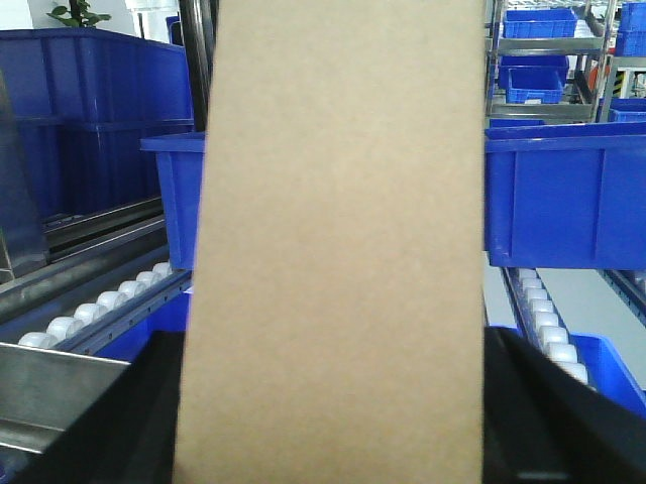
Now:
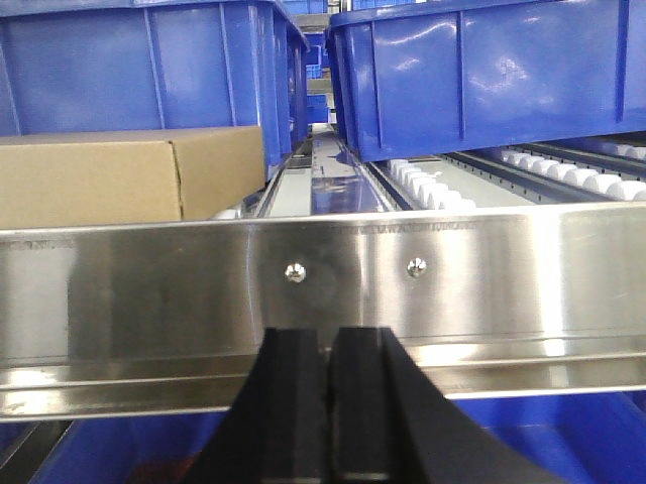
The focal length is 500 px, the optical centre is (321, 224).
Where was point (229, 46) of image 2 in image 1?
hidden
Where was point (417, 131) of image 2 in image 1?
[549, 248]
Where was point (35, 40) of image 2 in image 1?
hidden
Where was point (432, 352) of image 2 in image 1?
out of view
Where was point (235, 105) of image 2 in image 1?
hidden
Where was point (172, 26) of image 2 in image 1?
hidden
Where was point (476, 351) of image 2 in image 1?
out of view
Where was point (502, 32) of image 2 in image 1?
out of view
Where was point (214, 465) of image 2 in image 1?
on the gripper
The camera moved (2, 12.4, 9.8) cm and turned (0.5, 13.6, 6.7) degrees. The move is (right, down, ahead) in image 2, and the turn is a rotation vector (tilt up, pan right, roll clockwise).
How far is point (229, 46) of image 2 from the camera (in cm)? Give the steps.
Match in image 1: hidden, so can't triangulate
Estimated depth ≈ 44.1 cm
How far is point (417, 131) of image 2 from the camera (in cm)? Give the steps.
Match in image 1: (549, 248)
Lens distortion: small
Corrected for the turn = (549, 248) rotated by (-0.5, -13.6, -6.7) degrees = (419, 232)
Parallax in y = 232 − 131 = 101 px
Pixels from centre = 232 − 224 = 8 px
Depth = (focal length × move down − pixels from centre × move ahead) / parallax = (500 × 12.4 − 8 × 9.8) / 101 = (6200 − 78.4) / 101 = 6121.6 / 101 = 60.6 cm
